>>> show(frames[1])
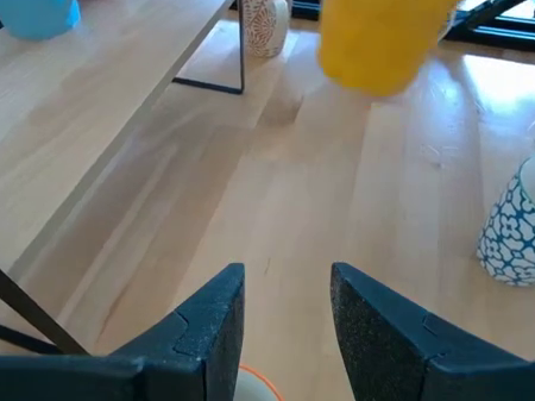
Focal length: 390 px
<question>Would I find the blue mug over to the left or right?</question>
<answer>left</answer>
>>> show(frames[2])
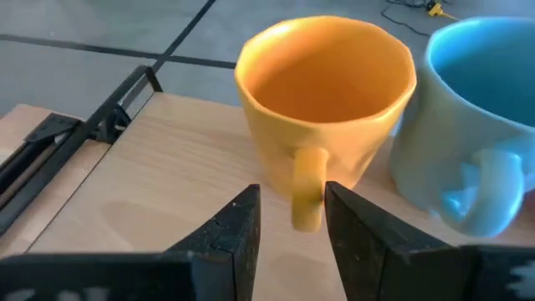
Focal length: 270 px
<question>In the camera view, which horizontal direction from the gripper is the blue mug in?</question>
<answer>right</answer>
